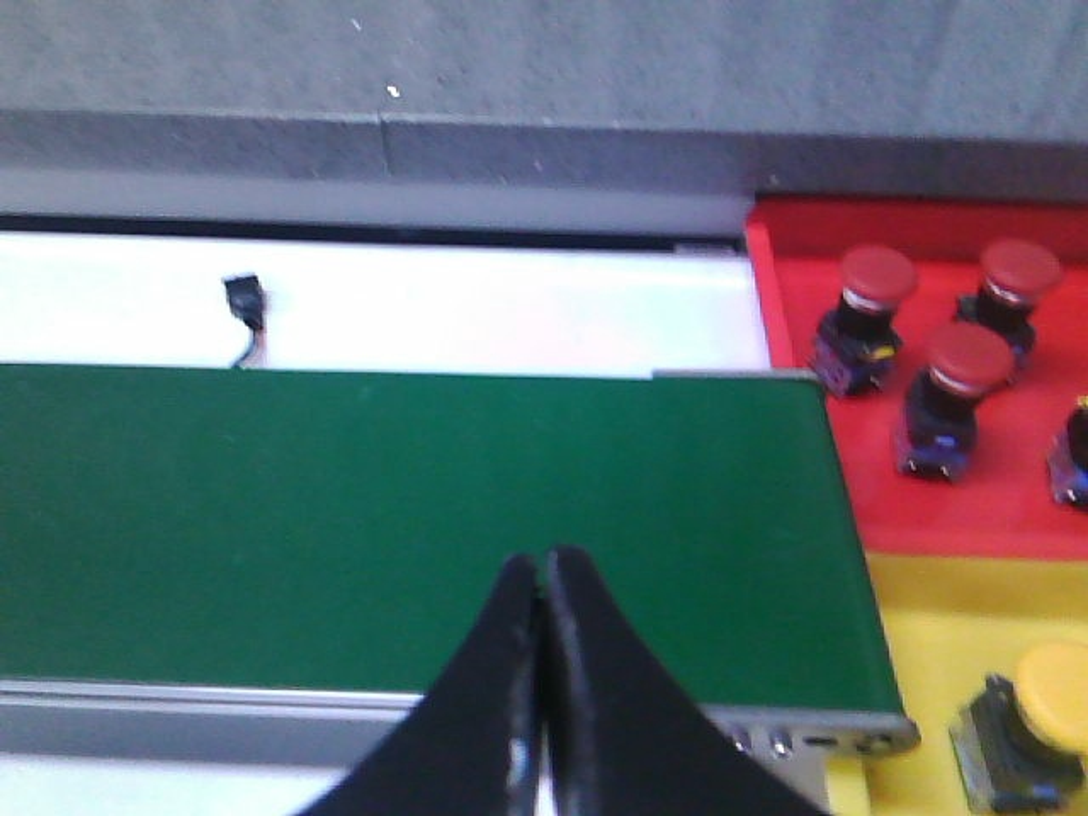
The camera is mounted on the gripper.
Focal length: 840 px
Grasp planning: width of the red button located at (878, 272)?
1.5 in
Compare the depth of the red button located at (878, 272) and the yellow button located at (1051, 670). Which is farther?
the red button
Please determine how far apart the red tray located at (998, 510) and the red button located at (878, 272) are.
5.1 in
